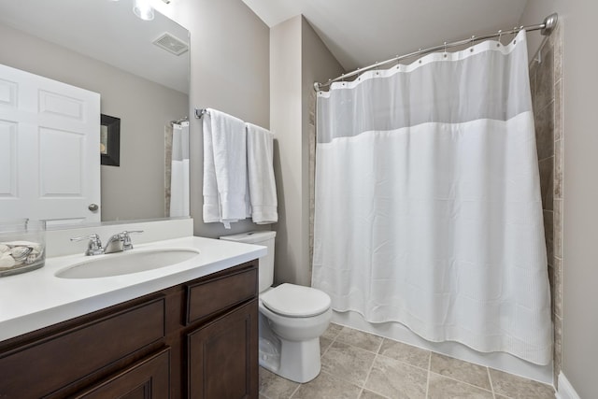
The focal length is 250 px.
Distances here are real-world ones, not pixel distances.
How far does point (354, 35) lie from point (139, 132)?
182cm

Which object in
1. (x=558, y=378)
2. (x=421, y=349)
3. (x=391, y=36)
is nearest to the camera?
(x=558, y=378)

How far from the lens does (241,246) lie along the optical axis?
1.15 meters

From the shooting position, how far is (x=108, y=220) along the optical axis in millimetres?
1113

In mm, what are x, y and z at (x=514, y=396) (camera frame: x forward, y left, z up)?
(1256, -1098, -1005)

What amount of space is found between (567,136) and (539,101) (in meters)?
0.46

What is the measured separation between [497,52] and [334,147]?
1102 mm

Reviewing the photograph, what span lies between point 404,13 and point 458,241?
1652mm

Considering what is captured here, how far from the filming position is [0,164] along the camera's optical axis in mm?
850

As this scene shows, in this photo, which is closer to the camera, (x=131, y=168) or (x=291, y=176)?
(x=131, y=168)

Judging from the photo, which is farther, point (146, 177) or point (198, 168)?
point (198, 168)

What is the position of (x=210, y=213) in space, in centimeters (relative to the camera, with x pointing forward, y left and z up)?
(147, 53, -8)

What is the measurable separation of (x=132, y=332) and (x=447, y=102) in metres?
1.93

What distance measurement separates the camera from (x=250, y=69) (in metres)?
1.86

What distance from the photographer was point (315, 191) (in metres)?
2.03

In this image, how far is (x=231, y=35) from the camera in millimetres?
1698

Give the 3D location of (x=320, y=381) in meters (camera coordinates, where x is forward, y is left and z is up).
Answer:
(1.37, -0.12, -1.01)

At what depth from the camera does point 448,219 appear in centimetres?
156

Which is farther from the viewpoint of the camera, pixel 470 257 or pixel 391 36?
pixel 391 36

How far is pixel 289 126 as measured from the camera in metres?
1.95

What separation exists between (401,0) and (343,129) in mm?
911

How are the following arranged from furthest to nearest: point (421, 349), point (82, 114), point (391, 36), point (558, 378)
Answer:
1. point (391, 36)
2. point (421, 349)
3. point (558, 378)
4. point (82, 114)

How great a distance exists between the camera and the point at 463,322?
1.51 meters
